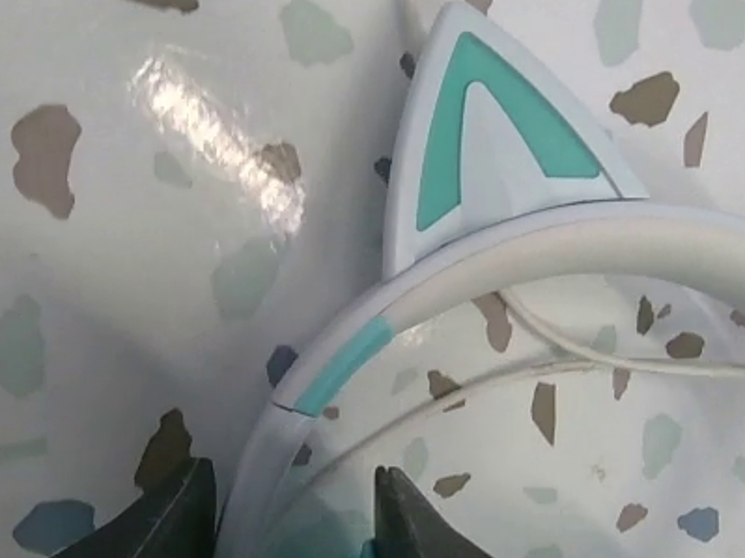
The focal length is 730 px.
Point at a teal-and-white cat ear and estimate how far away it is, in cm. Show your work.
Pixel: (497, 144)
Endpoints: (445, 7), (511, 217)
Apparent size = sqrt((511 - 445)^2 + (217 - 7)^2) = 220 px
Real size ≈ 4.1 cm
Depth = focal length * real size / apparent size = 730 * 4.1 / 220 = 13.6 cm
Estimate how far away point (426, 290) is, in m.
0.12
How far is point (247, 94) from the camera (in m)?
0.14
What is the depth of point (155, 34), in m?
0.13
